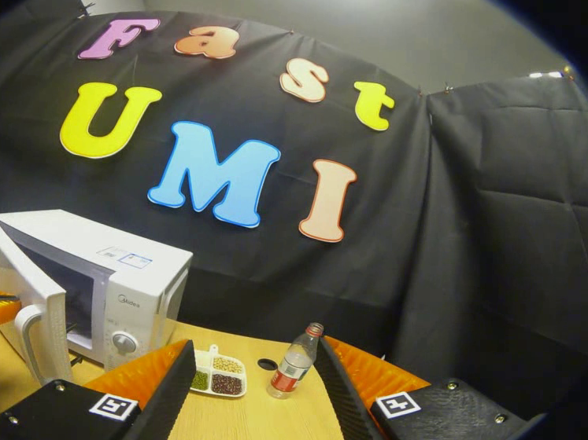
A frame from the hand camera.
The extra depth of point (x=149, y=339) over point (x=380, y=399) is 8.2 inches.
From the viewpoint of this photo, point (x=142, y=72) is 24.0 inches away.
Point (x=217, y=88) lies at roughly 27.5 inches from the camera.
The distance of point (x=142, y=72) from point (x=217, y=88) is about 11.4 inches.
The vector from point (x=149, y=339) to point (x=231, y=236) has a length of 18.0 inches.
